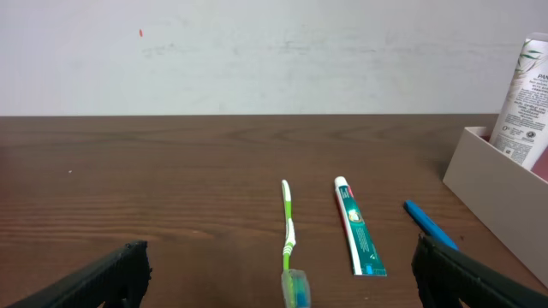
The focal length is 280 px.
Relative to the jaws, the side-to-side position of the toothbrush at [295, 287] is 2cm right.
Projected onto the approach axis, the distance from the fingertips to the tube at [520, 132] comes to 23cm.
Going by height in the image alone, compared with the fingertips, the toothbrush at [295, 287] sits lower.
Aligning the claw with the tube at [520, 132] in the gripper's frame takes 28cm right and 5cm down.
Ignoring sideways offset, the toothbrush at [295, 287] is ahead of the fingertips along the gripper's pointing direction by 10cm.
